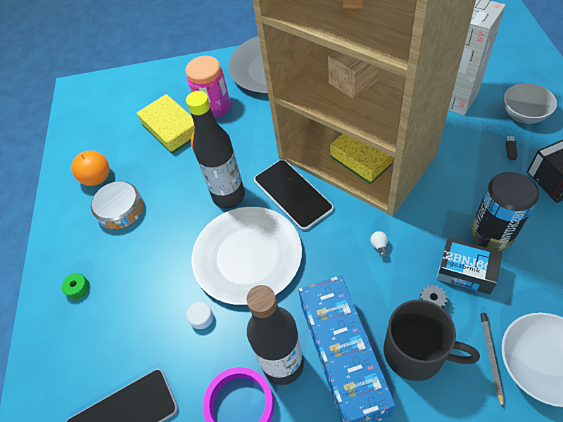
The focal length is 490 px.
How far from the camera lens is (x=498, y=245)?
2.419ft

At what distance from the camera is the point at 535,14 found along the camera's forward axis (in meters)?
2.375

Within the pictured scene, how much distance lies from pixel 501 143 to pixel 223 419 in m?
0.656

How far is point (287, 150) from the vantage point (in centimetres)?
89.5

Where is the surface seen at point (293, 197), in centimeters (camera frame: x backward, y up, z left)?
(-84.1, 2.2, -2.0)

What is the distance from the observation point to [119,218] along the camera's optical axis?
0.825 meters

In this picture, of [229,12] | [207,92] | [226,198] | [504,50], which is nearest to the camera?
[226,198]

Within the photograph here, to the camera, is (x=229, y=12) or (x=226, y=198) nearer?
(x=226, y=198)

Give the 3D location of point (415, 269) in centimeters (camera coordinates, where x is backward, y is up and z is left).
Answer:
(-75.3, -9.1, -20.7)

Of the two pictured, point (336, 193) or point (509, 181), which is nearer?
point (509, 181)

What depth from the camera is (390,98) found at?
0.742 meters

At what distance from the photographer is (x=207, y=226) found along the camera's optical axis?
81.9cm

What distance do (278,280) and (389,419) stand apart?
0.819 ft

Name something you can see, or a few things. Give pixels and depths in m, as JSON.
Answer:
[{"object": "bowl", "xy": [529, 103], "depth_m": 0.908}, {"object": "cylinder", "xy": [200, 315], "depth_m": 0.725}, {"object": "can", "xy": [504, 210], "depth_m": 0.667}, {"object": "sponge", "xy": [359, 157], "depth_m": 0.825}]

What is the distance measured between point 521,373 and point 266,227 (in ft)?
1.397

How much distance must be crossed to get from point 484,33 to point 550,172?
244 mm

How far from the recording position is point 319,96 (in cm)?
76.0

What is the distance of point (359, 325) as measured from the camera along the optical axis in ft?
2.121
